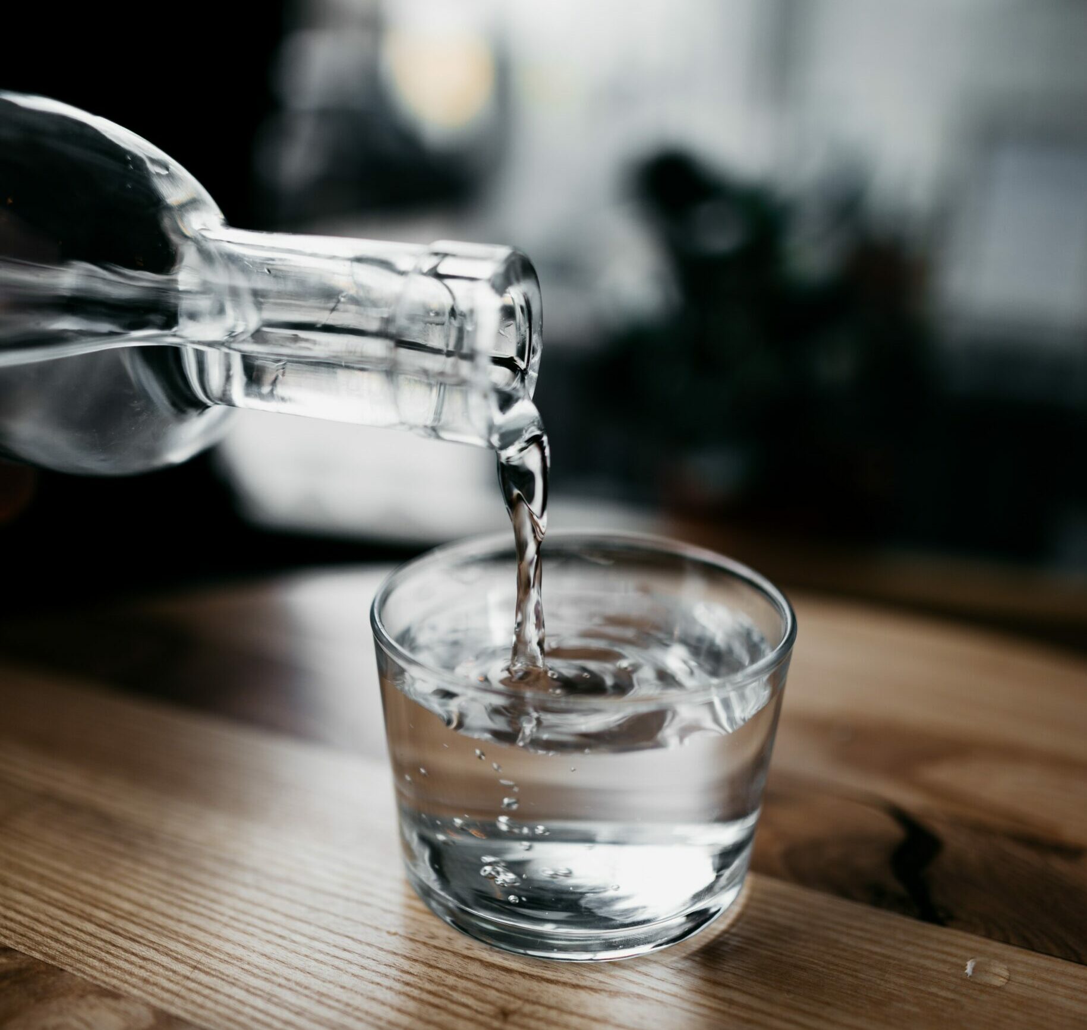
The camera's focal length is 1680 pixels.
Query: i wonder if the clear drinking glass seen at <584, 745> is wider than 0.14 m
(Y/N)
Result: N
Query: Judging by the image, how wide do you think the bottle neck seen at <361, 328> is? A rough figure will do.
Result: 0.03 m
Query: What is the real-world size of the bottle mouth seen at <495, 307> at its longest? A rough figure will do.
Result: 0.03 m
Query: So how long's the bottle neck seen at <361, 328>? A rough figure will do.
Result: 0.07 m
